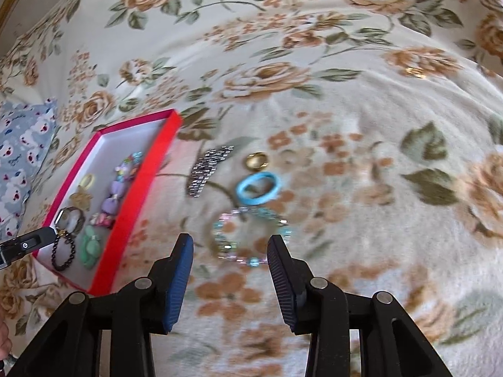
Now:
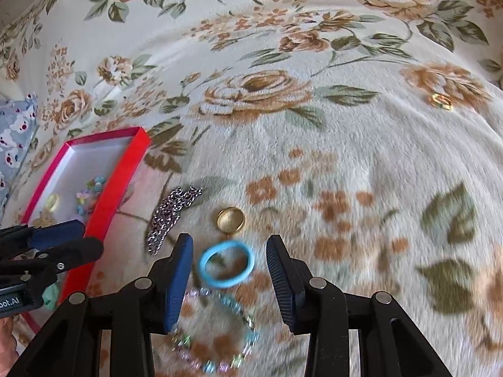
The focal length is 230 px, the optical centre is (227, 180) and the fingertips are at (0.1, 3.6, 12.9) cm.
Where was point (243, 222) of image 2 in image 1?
[268, 161]
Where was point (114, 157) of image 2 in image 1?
[148, 137]
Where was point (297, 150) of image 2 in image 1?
[303, 112]
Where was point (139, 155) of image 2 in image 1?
[173, 131]
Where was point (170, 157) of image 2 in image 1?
[201, 130]
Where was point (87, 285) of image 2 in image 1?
[130, 235]
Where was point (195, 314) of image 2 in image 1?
[237, 229]
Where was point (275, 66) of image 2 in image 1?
[280, 59]
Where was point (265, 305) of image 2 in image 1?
[292, 211]
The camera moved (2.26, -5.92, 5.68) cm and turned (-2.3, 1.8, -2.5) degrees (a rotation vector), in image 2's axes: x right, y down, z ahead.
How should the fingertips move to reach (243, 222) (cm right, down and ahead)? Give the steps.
Same point in image 1: (268, 161)
Lens distortion: small
Without the rotation = (268, 161) rotated by (2.3, -1.8, 2.5) degrees = (262, 153)
Shift in y = 153 - 222 = -69 px
Pixels from centre = 153 - 180 = -27 px
Depth = (focal length * move down - pixels from centre * move ahead) / shift = (230 * (-5.92) - (-27) * 5.68) / (-69) = (-1361.6 - (-153.36)) / (-69) = -1208.24 / (-69) = 17.5 cm
Right of the camera = (x - centre x) * depth / focal length = (243 - 227) * 17.5 / 230 = 1.2 cm
Down from the camera = (y - centre y) * depth / focal length = (222 - 180) * 17.5 / 230 = 3.2 cm
From the fingertips = (right, down, depth) - fingertips = (1.2, 3.2, 17.5) - (0.1, 3.6, 12.9) = (1.1, -0.4, 4.6) cm
Between the fingers? no
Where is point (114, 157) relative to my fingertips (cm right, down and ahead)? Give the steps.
Same point in image 1: (148, 137)
Lens distortion: noticeable, but triangulation still works here
Without the rotation = (148, 137) rotated by (2.3, -1.8, 2.5) degrees = (141, 123)
Shift in y = 123 - 157 = -34 px
Pixels from centre = 123 - 180 = -57 px
Depth = (focal length * move down - pixels from centre * move ahead) / shift = (230 * (-5.92) - (-57) * 5.68) / (-34) = (-1361.6 - (-323.76)) / (-34) = -1037.84 / (-34) = 30.5 cm
Right of the camera ~ -16.4 cm
Down from the camera ~ -3.3 cm
From the fingertips = (right, down, depth) - fingertips = (-16.4, -3.3, 30.5) - (0.1, 3.6, 12.9) = (-16.5, -6.9, 17.6) cm
Between the fingers? no
